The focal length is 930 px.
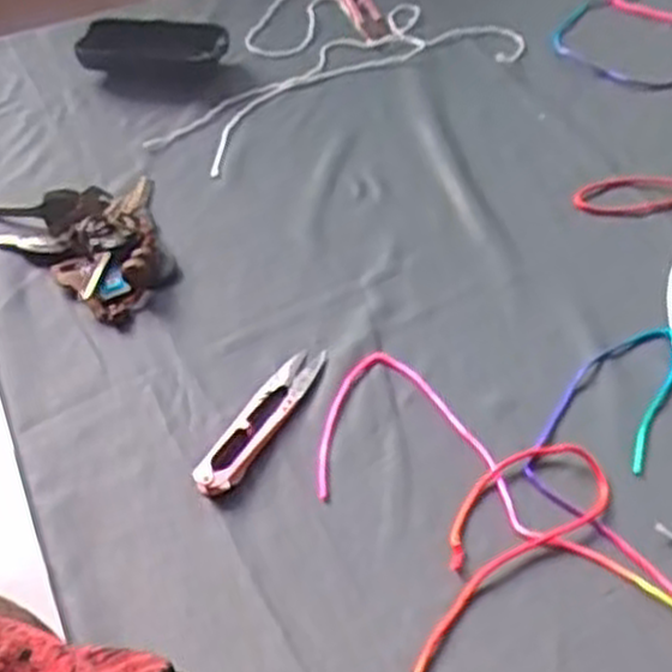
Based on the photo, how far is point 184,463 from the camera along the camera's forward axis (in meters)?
0.466

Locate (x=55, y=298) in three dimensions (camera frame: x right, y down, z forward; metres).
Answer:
(-0.169, -0.023, 0.560)

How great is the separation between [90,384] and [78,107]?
0.995ft

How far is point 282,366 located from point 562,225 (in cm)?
20.4

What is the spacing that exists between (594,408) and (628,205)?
0.564ft

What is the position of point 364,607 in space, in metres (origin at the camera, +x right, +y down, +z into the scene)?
(0.013, 0.121, 0.409)

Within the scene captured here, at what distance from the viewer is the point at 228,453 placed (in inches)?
18.18

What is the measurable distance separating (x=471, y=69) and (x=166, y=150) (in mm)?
238

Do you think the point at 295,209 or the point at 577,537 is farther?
the point at 295,209

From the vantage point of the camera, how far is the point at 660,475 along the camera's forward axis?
0.444m

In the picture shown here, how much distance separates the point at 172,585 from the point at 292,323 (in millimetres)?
174

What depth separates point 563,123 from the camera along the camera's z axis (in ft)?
2.158

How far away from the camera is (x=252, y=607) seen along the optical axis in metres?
0.413

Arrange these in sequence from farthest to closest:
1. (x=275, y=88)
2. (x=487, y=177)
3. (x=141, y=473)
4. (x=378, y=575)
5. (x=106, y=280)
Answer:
(x=275, y=88)
(x=487, y=177)
(x=106, y=280)
(x=141, y=473)
(x=378, y=575)

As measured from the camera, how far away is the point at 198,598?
1.369 ft

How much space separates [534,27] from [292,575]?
0.522m

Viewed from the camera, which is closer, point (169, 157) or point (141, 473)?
point (141, 473)

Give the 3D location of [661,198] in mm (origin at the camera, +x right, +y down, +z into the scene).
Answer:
(204, -86, 589)

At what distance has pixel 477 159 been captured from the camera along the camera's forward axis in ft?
2.073

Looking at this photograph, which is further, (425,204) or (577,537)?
(425,204)

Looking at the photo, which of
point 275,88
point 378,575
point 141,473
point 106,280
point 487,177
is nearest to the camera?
point 378,575

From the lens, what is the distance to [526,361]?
1.645 ft

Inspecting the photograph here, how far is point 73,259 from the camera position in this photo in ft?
1.879
